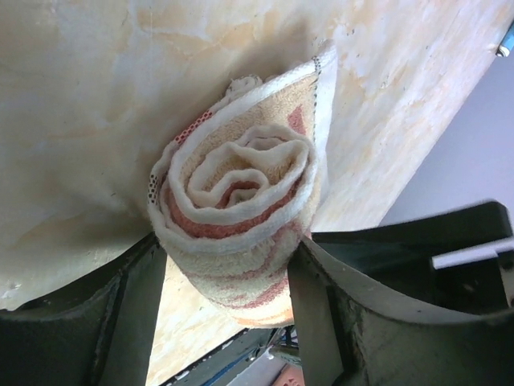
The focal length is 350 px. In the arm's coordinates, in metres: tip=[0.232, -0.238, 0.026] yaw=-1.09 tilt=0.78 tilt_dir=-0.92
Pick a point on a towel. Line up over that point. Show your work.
Towel: pixel (238, 178)
Going straight down, the gripper lands at: (223, 238)
Error right in the picture ~ -0.002 m
Error up in the picture ~ 0.040 m
Picture right, in the arm's axes = (cos(yaw), sin(yaw)) = (cos(-1.09), sin(-1.09)) = (0.462, -0.887)
Picture up, in the arm's axes = (-sin(yaw), cos(yaw)) = (0.887, 0.462)
Move = error right * picture right + error up * picture up = -0.002 * (0.462, -0.887) + 0.040 * (0.887, 0.462) = (0.035, 0.020) m
Target = tip + move = (0.232, -0.238) + (0.035, 0.020) = (0.267, -0.218) m
Distance to move = sqrt(0.035**2 + 0.020**2) = 0.040 m
Lined up before moving (within 0.02 m)? 0.040 >= 0.02, so no
